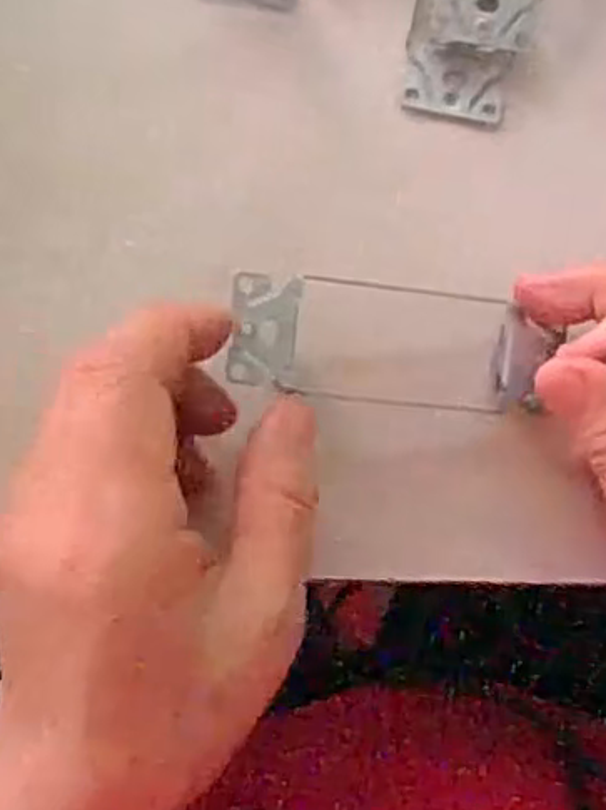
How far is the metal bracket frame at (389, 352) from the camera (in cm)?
30.3
